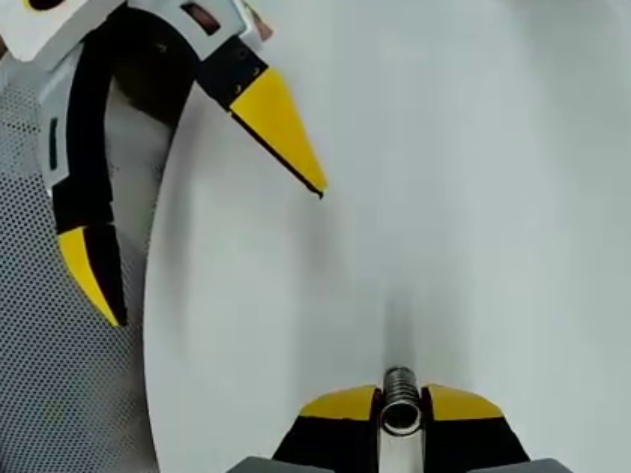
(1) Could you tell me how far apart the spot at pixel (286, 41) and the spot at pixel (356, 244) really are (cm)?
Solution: Best guess: 18.9 centimetres.
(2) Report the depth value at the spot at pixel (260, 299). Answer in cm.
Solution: Looks like 17.7 centimetres.
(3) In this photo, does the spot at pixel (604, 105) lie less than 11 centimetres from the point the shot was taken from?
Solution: no
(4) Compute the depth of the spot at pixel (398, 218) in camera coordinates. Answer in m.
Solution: The camera is 0.170 metres from the spot at pixel (398, 218).
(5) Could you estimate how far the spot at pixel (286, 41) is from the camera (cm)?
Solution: The depth is 23.5 centimetres.
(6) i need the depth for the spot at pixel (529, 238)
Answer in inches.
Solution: It's 5.8 inches away.
